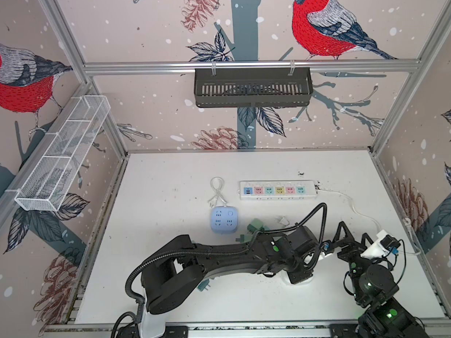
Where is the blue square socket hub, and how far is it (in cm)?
(224, 219), 97.5 cm
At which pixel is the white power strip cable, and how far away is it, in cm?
(360, 214), 101.0 cm
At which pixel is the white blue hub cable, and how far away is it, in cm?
(217, 183), 111.3 cm
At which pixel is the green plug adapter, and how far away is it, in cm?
(256, 224), 97.9 cm
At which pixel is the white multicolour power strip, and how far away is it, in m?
(249, 190), 1.063 m
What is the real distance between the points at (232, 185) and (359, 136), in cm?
63.8
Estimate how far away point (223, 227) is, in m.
0.97
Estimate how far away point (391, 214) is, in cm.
101.7
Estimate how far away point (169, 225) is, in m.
0.98
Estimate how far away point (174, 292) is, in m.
0.45
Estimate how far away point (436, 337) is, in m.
0.76
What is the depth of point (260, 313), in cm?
80.0
